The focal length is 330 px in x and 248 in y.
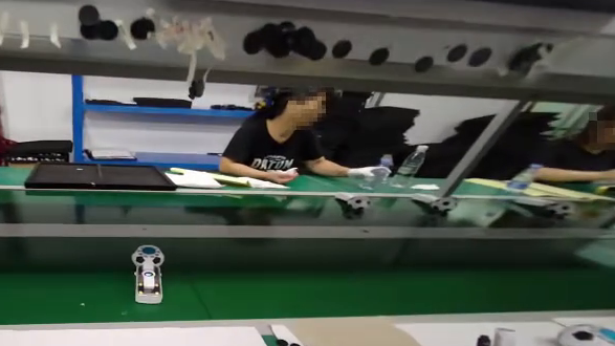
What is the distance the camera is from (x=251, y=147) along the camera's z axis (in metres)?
1.684

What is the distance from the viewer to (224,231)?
1325 mm

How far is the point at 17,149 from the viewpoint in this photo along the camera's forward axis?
2.477 meters

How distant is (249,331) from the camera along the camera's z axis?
47.7cm

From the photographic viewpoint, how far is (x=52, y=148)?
250.1cm
